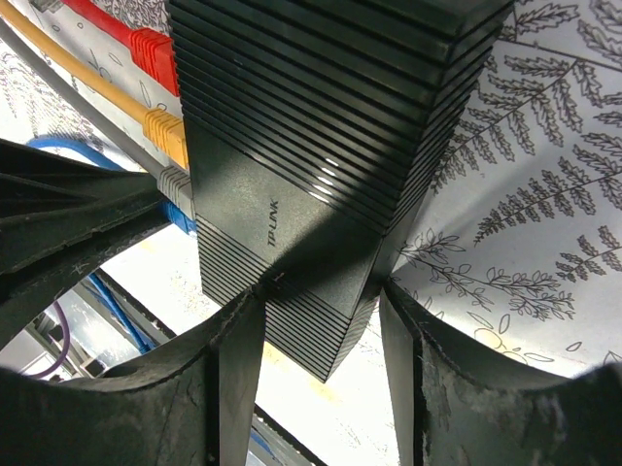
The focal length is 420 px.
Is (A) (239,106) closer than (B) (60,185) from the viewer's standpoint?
Yes

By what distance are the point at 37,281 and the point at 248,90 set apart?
110 mm

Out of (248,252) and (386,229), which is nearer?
(386,229)

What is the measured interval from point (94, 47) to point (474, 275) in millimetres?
169

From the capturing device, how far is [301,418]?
11.66 inches

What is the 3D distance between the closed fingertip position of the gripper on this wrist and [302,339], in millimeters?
20

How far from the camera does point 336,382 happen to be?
0.731 ft

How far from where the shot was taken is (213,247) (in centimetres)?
15.0

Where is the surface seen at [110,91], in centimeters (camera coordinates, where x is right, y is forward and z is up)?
(-7.9, 16.7, 5.5)

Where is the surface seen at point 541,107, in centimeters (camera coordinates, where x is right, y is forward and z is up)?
(4.7, 8.4, 2.6)

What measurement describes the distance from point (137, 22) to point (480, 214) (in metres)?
0.129

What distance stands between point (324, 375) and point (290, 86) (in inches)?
4.46

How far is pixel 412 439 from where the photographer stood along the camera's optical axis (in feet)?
0.298

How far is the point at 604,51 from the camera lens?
0.238ft

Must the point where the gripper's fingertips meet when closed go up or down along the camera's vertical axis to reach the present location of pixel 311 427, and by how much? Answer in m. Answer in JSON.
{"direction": "down", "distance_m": 0.118}

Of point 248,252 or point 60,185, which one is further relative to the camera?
point 60,185

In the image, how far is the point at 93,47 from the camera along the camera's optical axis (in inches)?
6.78

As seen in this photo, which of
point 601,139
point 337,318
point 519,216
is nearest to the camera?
point 601,139

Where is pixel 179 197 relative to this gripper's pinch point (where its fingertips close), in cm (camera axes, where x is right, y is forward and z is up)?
(-5.6, 2.0, 3.4)

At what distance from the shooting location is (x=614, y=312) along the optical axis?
101 mm

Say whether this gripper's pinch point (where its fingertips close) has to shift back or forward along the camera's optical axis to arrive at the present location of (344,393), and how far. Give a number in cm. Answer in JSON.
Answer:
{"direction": "forward", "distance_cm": 7.7}

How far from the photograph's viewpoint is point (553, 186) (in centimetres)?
9.2

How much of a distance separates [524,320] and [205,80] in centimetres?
10.8

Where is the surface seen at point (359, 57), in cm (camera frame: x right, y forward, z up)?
(0.8, 7.3, 3.1)

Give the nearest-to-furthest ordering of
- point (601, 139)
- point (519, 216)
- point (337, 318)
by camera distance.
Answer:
1. point (601, 139)
2. point (519, 216)
3. point (337, 318)

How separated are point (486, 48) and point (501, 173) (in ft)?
0.101

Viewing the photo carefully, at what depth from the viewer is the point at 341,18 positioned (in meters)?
0.071
